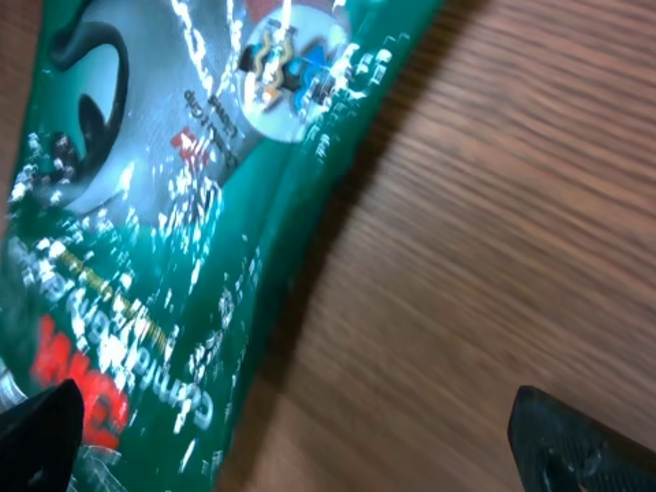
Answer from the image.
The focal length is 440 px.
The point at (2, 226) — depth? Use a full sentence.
The point at (2, 226) lies at roughly 0.194 metres from the camera.

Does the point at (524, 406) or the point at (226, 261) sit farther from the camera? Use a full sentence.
As for the point at (524, 406) and the point at (226, 261), the farther away is the point at (226, 261).

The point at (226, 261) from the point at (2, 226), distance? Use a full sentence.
distance from the point at (226, 261) to the point at (2, 226) is roughly 0.141 metres

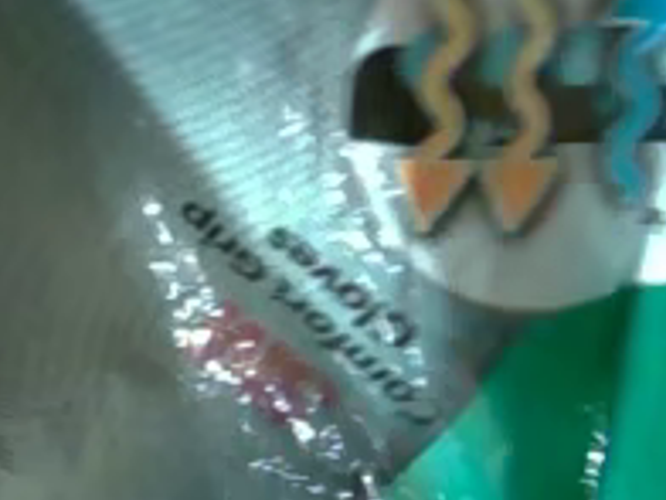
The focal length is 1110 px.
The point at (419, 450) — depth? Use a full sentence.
The point at (419, 450) lies at roughly 0.087 metres from the camera.

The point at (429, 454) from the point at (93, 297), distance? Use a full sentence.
distance from the point at (429, 454) to the point at (93, 297) is roughly 0.028 metres

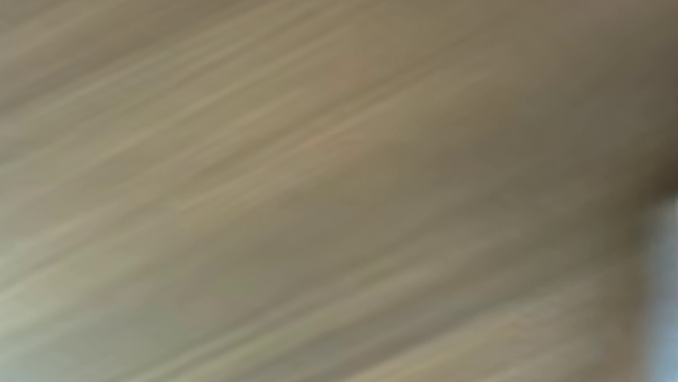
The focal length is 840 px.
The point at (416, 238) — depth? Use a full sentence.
The point at (416, 238) lies at roughly 0.269 metres from the camera.

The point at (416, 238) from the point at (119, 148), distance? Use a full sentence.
distance from the point at (416, 238) to the point at (119, 148) is roughly 0.099 metres

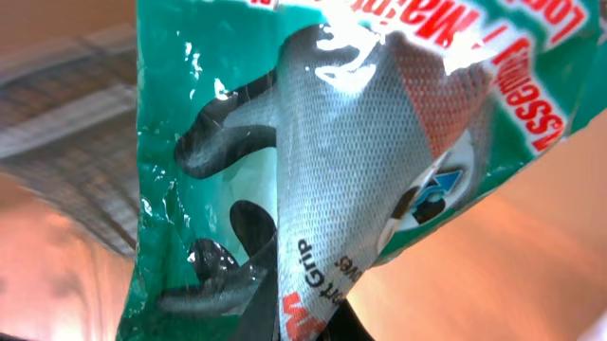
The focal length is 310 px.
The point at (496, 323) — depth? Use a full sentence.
The point at (496, 323) lies at roughly 0.358 metres from the camera.

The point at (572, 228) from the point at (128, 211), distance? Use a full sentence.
distance from the point at (572, 228) to the point at (128, 211) is roughly 0.623 metres

